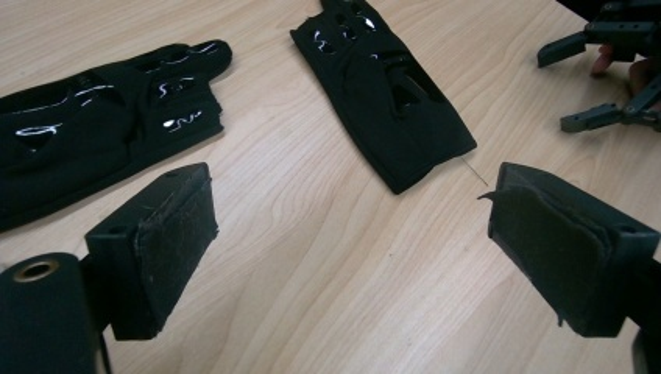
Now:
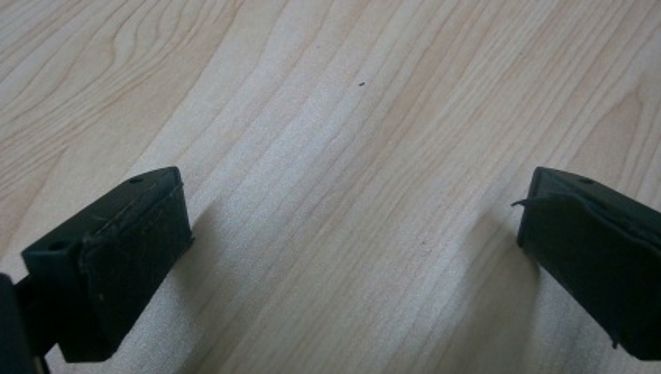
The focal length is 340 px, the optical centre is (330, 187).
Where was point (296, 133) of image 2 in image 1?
[359, 277]
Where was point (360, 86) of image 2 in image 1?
[389, 256]
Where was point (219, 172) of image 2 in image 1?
[324, 293]
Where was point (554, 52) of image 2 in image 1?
[480, 248]
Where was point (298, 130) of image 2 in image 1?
[360, 276]
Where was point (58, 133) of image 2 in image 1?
[248, 261]
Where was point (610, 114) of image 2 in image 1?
[498, 286]
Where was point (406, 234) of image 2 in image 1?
[402, 334]
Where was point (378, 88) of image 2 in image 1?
[397, 258]
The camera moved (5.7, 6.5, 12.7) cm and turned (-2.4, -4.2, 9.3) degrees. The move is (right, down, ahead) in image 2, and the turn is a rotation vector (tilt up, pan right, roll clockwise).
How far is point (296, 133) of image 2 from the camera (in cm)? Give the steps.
In image 1: (359, 277)
Lens distortion: small
Corrected for the turn = (359, 277) rotated by (2.4, 4.2, -9.3) degrees = (397, 255)
Disparity in y = 255 - 133 = 122 px
Pixels from centre = 255 - 187 = 68 px
Depth = (focal length · move down - pixels from centre · move ahead) / disparity = (340 · 6.5 - 68 · 12.7) / 122 = (2210 - 863.6) / 122 = 1346.4 / 122 = 11.0 cm
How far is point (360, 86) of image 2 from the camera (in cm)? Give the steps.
In image 1: (389, 256)
Lens distortion: small
Corrected for the turn = (389, 256) rotated by (2.4, 4.2, -9.3) degrees = (424, 230)
Disparity in y = 230 - 86 = 144 px
Pixels from centre = 230 - 187 = 43 px
Depth = (focal length · move down - pixels from centre · move ahead) / disparity = (340 · 6.5 - 43 · 12.7) / 144 = (2210 - 546.1) / 144 = 1663.9 / 144 = 11.6 cm
